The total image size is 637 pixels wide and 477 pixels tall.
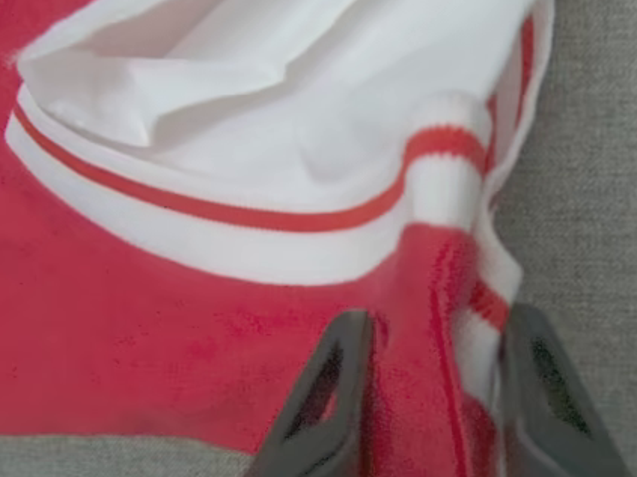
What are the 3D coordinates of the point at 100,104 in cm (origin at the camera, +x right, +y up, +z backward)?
(-4.2, 2.6, -14.9)

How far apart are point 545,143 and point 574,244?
20mm

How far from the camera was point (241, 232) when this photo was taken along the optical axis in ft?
0.462

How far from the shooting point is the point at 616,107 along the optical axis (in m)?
0.127

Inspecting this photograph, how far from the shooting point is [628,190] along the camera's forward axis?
125 millimetres

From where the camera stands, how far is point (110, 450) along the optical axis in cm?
18.1

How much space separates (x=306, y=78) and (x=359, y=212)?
27mm

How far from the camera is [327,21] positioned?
134mm

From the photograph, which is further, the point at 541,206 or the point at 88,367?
the point at 88,367

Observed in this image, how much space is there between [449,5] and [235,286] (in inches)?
2.59

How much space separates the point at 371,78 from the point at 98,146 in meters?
0.056

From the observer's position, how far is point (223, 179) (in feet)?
0.466

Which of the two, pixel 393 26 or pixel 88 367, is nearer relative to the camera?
pixel 393 26

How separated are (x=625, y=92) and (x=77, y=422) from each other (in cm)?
13.4

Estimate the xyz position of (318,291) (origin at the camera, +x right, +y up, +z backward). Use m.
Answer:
(0.000, -0.009, -0.135)

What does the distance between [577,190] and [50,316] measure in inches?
4.66

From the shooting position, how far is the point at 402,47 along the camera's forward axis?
129 mm

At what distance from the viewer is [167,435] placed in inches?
6.42

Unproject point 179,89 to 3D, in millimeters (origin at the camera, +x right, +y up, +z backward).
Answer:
(-26, 28, -142)

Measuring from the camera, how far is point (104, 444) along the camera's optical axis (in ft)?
0.598
